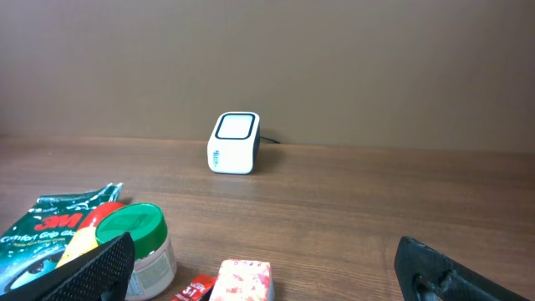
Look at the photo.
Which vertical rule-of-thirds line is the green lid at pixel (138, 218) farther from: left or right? Right
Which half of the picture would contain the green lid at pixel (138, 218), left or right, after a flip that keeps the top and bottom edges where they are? Right
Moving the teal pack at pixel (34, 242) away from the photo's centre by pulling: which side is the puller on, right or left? Left
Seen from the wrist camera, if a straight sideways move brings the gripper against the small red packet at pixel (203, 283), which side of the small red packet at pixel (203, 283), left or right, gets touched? Right
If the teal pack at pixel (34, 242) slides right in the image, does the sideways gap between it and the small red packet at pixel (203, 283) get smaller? Yes
